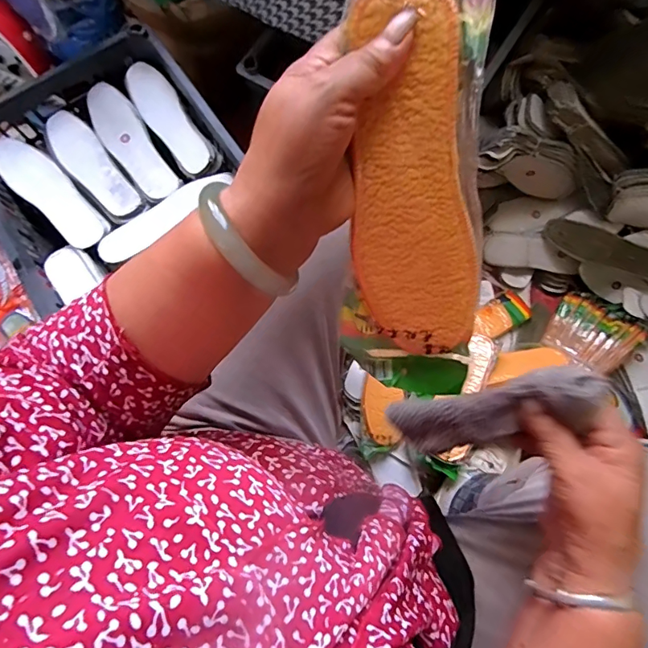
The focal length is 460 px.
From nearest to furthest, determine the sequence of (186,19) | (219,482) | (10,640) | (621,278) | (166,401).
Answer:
1. (10,640)
2. (219,482)
3. (166,401)
4. (186,19)
5. (621,278)

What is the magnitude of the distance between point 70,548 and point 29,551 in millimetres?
16

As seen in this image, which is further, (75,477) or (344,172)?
(344,172)

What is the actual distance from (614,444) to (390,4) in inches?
11.27

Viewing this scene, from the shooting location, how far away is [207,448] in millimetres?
267

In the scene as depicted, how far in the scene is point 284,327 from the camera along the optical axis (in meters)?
0.411

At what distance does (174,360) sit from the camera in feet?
0.921

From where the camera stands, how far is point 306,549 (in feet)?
0.778

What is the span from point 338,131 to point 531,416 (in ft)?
0.728

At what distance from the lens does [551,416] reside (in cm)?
30.1

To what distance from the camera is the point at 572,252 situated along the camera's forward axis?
2.713ft

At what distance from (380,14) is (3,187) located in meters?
0.742

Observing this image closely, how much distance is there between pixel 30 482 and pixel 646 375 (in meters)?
0.923

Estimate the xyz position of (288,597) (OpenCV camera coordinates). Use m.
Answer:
(-0.016, 0.126, 0.211)

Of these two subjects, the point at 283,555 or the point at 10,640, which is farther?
the point at 283,555

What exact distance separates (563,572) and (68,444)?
303 mm

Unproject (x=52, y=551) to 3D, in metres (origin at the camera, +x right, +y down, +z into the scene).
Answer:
(-0.104, 0.087, 0.176)

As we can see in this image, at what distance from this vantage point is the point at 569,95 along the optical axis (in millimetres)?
744

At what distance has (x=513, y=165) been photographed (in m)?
0.773

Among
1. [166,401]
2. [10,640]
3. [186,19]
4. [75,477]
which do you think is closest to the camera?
[10,640]

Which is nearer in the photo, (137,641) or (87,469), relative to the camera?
(137,641)

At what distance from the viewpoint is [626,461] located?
285 millimetres

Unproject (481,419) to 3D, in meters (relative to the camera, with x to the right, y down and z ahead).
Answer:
(0.115, 0.069, 0.335)
